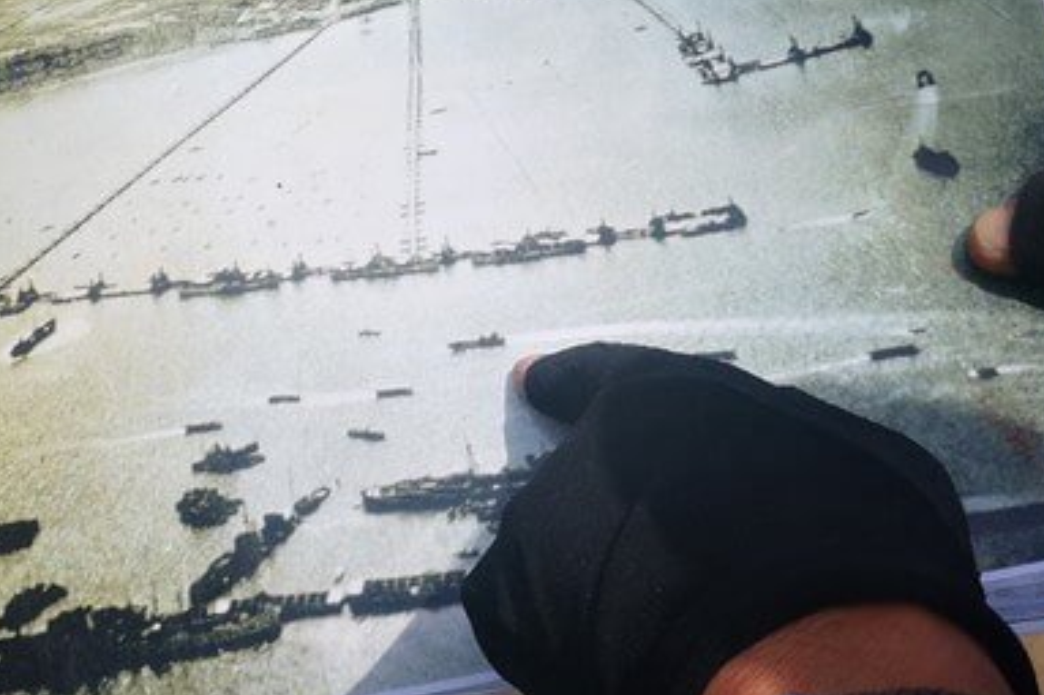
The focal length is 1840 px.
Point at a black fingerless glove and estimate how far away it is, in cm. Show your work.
Location: (704, 538)
Edges: (470, 576), (960, 511)
Size in pixels = sqrt((960 - 470)**2 + (576 - 511)**2) = 494 px
True size ~ 12.7 cm
Depth = focal length * true size / size in pixels = 1840 * 12.7 / 494 = 47.3 cm
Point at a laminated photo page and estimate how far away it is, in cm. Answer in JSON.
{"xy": [467, 205], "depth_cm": 58.2}
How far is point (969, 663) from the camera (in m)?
0.439
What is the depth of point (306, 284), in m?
0.580
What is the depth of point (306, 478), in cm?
54.2
